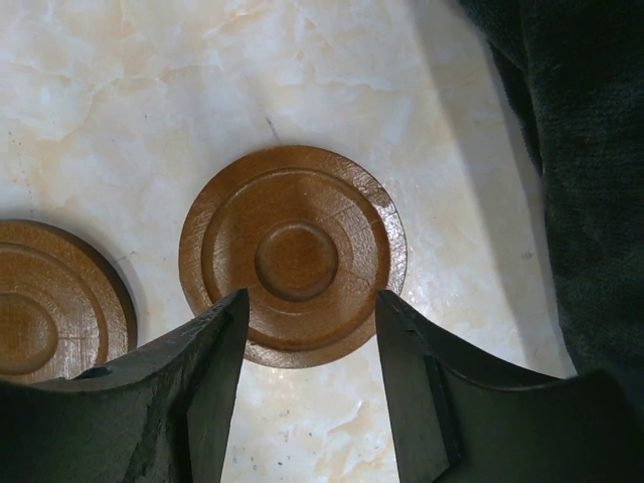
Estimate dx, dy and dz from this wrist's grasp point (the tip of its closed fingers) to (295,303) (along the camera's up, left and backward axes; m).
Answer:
(-0.009, 0.009, -0.046)

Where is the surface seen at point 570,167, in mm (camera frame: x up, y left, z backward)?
(28, -91, -144)

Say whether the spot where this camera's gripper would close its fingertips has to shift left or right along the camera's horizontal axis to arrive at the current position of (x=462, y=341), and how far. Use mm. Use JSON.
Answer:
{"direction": "right", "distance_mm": 38}

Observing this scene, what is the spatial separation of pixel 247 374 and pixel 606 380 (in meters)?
0.19

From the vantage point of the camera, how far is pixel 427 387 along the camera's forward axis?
82mm

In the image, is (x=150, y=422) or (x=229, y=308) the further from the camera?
(x=229, y=308)

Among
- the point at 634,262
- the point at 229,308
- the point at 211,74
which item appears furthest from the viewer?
the point at 211,74

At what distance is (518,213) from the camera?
0.675 ft

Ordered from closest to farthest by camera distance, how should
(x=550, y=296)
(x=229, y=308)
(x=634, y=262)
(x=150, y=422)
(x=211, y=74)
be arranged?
(x=150, y=422) → (x=229, y=308) → (x=634, y=262) → (x=211, y=74) → (x=550, y=296)

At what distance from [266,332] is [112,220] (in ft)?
0.30

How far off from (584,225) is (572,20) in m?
0.08

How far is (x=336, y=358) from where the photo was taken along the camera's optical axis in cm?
19.9

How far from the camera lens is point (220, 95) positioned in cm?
18.5

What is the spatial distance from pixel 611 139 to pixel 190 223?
6.48 inches

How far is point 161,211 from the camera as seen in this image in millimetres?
190

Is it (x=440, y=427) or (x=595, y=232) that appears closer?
(x=440, y=427)

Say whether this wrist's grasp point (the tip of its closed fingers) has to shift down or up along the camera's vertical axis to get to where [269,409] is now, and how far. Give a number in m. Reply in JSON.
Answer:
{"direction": "down", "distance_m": 0.068}

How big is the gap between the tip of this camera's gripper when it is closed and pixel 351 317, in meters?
0.05

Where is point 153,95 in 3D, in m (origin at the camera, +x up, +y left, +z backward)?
(0.070, 0.078, -0.182)

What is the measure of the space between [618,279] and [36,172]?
0.838ft

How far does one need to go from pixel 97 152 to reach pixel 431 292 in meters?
0.18

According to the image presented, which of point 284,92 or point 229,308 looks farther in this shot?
point 284,92

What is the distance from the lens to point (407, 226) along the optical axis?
20.2 cm

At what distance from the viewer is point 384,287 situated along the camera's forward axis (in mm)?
197

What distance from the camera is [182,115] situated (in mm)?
185

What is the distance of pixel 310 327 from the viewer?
0.645 ft

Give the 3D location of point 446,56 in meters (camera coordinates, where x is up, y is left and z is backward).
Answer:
(0.092, -0.061, -0.191)
